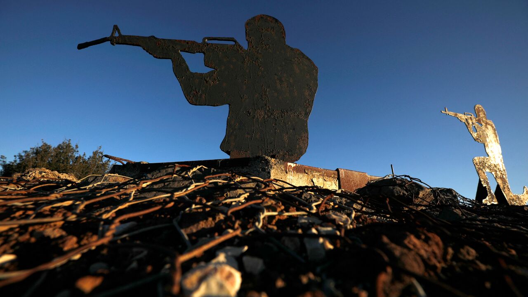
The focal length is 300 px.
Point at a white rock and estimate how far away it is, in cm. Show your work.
Location: (314, 247)
Edge pixels: (311, 228), (318, 261)
Size in the image = √((318 − 311)² + (261 − 228)²) = 34 px
Real size ≈ 5.4 cm
Distance = focal length × real size / size in the image = 300 × 5.4 / 34 = 47.6 cm
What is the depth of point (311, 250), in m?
0.478
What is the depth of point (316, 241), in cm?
48.7
